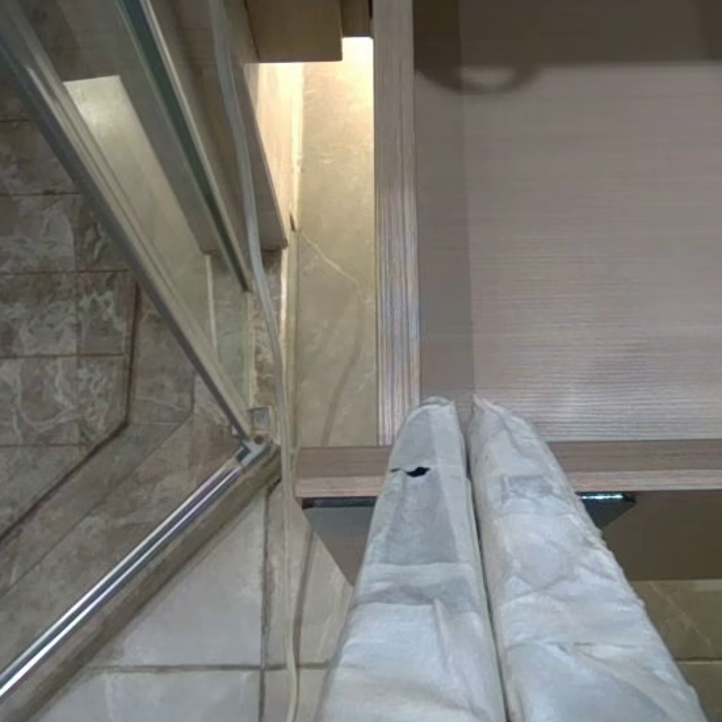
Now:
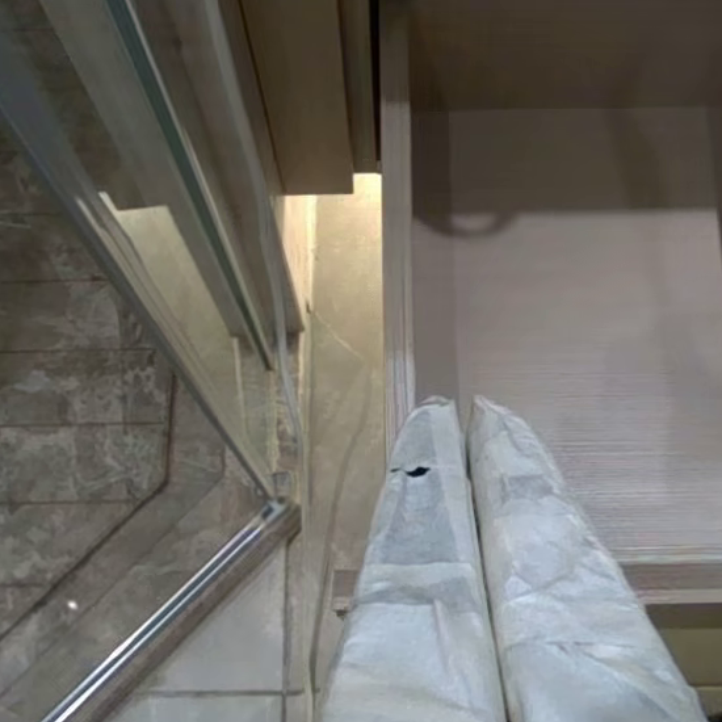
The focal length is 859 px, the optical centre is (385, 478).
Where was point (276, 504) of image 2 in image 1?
[253, 445]
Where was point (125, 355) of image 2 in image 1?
[80, 277]
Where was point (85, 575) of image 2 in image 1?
[31, 530]
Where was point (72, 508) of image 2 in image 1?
[16, 453]
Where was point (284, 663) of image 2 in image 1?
[262, 632]
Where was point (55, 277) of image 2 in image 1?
[2, 191]
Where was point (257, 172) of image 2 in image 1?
[218, 9]
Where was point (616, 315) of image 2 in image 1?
[665, 186]
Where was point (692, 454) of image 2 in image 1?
out of view
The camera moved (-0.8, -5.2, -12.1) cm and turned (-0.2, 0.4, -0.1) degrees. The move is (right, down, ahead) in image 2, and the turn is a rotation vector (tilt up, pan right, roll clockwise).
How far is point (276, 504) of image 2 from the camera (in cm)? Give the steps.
Match in image 1: (253, 445)
Lens distortion: small
With the camera's turn undone = (253, 445) rotated by (0.2, -0.4, 0.1) degrees = (247, 442)
Disparity in y = 442 − 504 = -62 px
Pixels from centre = 442 − 478 = -36 px
Depth = (focal length × move down − pixels from centre × move ahead) / disparity = (859 × (-5.2) − (-36) × (-12.1)) / (-62) = (-4466.8 − 435.6) / (-62) = -4902.4 / (-62) = 79.1 cm
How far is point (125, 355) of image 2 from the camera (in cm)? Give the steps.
Match in image 1: (80, 277)
Lens distortion: small
With the camera's turn undone = (80, 277) rotated by (0.2, -0.4, 0.1) degrees = (73, 273)
Disparity in y = 273 − 355 = -82 px
Pixels from centre = 273 − 478 = -205 px
Depth = (focal length × move down − pixels from centre × move ahead) / disparity = (859 × (-5.2) − (-205) × (-12.1)) / (-82) = (-4466.8 − 2480.5) / (-82) = -6947.3 / (-82) = 84.7 cm
